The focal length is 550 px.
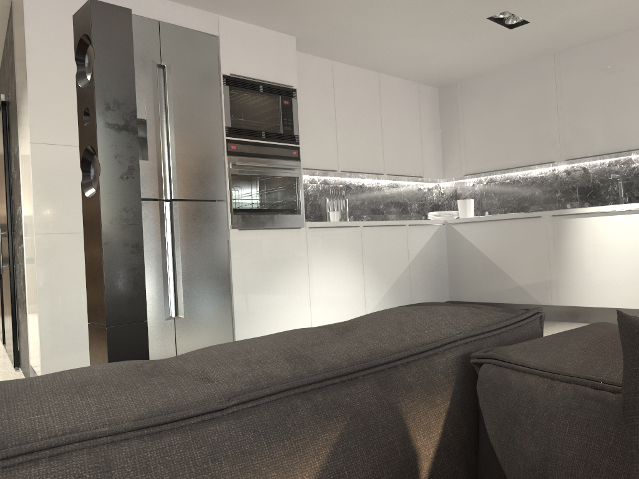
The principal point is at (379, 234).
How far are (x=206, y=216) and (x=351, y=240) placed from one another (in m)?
1.37

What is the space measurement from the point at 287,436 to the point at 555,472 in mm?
270

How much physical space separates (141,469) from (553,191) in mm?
5548

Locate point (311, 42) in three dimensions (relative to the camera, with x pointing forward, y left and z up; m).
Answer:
(4.57, 0.57, 1.60)

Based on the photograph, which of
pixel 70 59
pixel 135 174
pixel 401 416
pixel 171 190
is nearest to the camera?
pixel 401 416

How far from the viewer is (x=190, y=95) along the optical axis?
147 inches

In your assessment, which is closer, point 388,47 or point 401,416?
point 401,416

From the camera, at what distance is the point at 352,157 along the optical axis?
5167 mm

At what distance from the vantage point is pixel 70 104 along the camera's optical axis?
10.5 ft

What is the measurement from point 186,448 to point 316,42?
4474 millimetres

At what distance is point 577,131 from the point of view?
5.08m

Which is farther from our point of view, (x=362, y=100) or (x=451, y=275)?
(x=451, y=275)

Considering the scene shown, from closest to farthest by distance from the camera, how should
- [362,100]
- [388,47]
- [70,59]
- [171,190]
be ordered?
[70,59] → [171,190] → [388,47] → [362,100]

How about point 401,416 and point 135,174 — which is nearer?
point 401,416

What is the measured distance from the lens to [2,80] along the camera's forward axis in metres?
4.55

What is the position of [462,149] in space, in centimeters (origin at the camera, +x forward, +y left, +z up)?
(598, -90, 92)

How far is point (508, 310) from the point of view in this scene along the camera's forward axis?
0.85m

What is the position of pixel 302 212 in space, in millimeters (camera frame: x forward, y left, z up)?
(4394, 621, 169)

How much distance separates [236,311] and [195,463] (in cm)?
356

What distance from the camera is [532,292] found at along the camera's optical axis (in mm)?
5057

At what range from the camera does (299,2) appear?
3809 millimetres

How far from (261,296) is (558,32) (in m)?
3.30

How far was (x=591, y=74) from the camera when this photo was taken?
4.98 m
